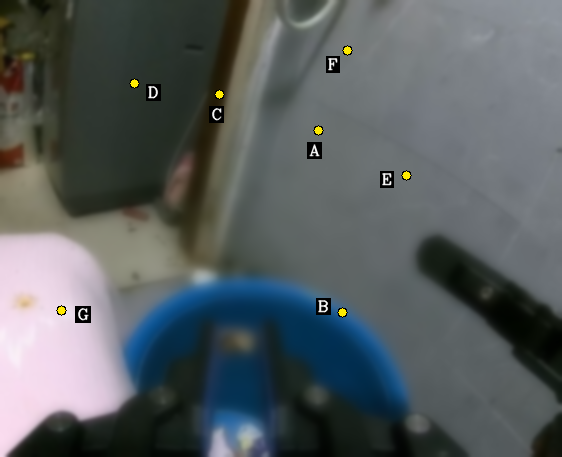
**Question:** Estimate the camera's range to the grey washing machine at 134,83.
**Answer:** Around 872 mm.

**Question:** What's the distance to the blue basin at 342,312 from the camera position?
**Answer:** Around 367 mm.

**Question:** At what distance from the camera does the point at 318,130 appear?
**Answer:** Around 755 mm.

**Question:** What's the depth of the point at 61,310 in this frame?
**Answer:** Around 159 mm.

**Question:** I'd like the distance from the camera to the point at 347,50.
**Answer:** Around 655 mm.

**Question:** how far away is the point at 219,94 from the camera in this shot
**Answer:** Around 776 mm.

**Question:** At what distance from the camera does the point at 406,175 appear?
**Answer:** Around 612 mm.

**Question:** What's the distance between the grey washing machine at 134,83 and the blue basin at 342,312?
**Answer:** Around 889 mm.

